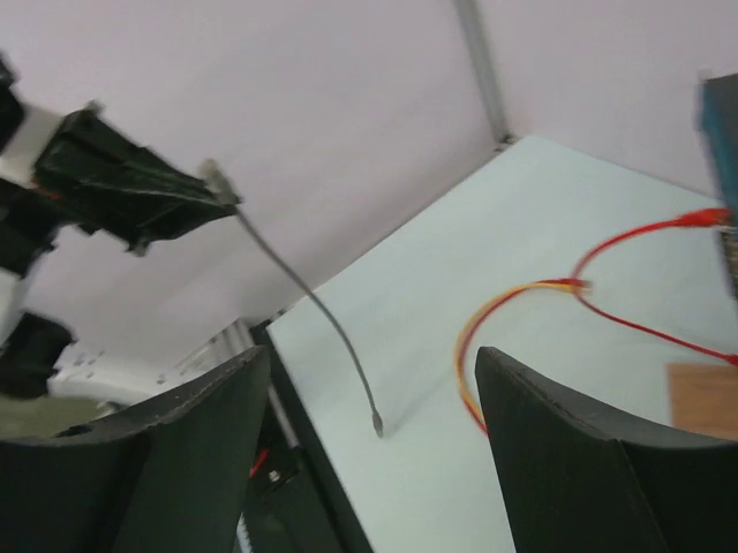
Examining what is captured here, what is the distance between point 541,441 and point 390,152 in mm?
899

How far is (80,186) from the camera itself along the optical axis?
31.8cm

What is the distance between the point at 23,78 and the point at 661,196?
0.96 meters

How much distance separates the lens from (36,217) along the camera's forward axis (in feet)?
1.30

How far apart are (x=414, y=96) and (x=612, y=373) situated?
2.079 ft

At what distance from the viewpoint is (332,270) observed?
3.347ft

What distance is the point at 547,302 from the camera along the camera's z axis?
680mm

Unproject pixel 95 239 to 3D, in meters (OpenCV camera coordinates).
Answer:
(-0.473, -0.069, 0.756)

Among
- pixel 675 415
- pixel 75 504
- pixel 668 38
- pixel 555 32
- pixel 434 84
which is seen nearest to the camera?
pixel 75 504

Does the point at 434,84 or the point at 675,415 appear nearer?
the point at 675,415

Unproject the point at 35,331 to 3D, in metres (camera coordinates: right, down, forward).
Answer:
(-0.432, 0.066, 0.568)

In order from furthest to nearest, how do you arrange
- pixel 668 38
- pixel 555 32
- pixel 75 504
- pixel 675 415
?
pixel 555 32, pixel 668 38, pixel 675 415, pixel 75 504

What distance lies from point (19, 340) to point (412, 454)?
522 millimetres

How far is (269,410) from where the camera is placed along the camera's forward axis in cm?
75.5

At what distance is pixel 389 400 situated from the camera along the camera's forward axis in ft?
2.25

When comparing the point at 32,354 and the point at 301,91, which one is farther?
the point at 301,91

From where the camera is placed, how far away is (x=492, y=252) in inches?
31.06

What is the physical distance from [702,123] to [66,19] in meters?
0.76

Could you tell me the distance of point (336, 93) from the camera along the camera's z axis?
827 millimetres

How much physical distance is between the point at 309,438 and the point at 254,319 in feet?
1.21

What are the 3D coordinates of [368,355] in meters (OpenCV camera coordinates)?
(-0.010, 0.127, 0.759)

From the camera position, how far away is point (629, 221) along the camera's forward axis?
0.71 metres

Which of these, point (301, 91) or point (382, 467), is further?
point (301, 91)
